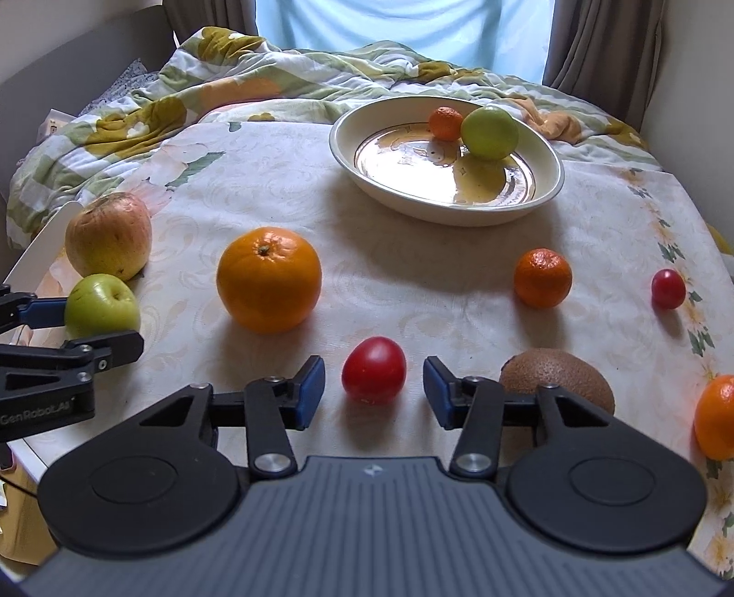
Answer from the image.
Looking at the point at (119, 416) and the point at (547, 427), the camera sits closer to the point at (547, 427).
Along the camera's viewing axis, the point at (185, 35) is 108.8 centimeters out.
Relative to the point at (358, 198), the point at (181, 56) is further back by 55.0 centimeters.
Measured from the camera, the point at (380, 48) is 101.9 centimeters away.
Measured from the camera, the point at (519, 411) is 8.6 centimeters away.
